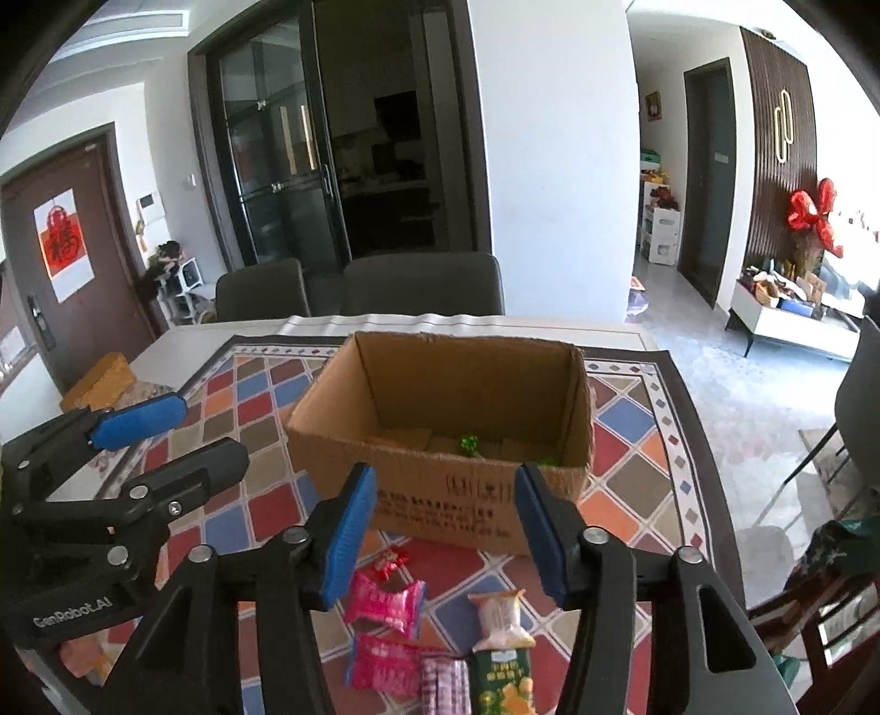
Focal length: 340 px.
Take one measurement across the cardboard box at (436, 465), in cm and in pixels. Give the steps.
Actual size ≈ 19.6 cm
Edge pixels: (430, 539), (449, 336)
Size in pixels = √((449 − 430)² + (539 − 336)²) = 204 px
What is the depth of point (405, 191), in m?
2.61
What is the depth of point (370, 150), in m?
2.39
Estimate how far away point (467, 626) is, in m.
0.24
